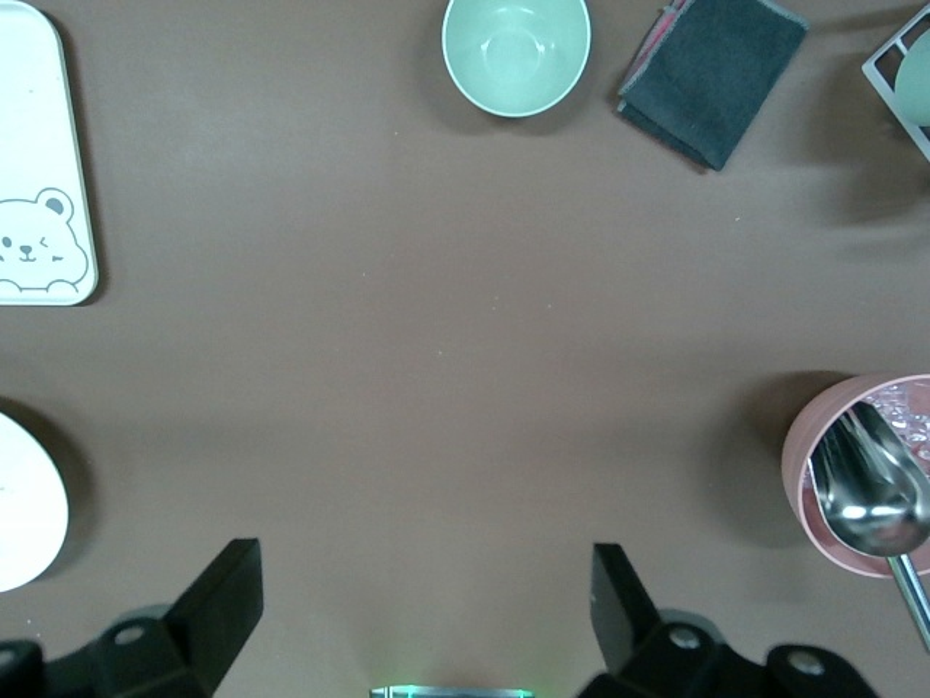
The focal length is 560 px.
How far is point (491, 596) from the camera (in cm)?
63.2
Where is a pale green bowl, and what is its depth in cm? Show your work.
Position in the image: (515, 54)
Opposite edges: (445, 58), (586, 58)
Size in pixels = 586 - 445 = 141 px
Physical size ≈ 11.7 cm
Depth = focal length · physical size / size in pixels = 560 · 11.7 / 141 = 46.5 cm
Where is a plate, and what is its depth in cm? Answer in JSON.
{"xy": [34, 502], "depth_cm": 59.8}
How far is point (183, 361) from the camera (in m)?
0.573
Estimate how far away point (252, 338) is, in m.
0.567
